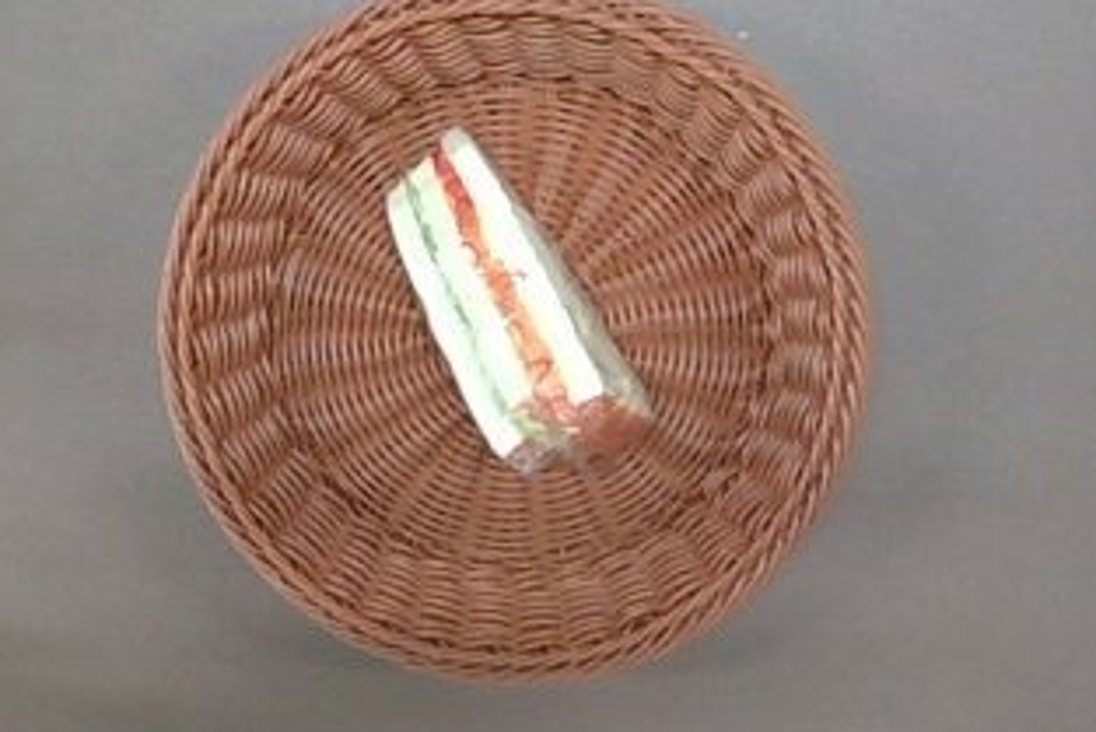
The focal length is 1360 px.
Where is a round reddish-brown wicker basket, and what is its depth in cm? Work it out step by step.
Location: (288, 481)
Edge pixels: (159, 325), (870, 325)
Apparent span = 870 − 159 = 711 px
Physical span ≈ 29.3 cm
Depth = focal length × physical span / apparent span = 1360 × 29.3 / 711 = 56.0 cm
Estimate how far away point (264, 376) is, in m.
0.604
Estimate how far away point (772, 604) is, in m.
0.638
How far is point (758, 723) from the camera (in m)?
0.650
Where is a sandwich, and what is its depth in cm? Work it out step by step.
Location: (509, 306)
Edge pixels: (438, 345), (563, 267)
Apparent span = √((563 − 438)² + (345 − 267)²) = 147 px
Physical span ≈ 5.6 cm
Depth = focal length × physical span / apparent span = 1360 × 5.6 / 147 = 51.8 cm
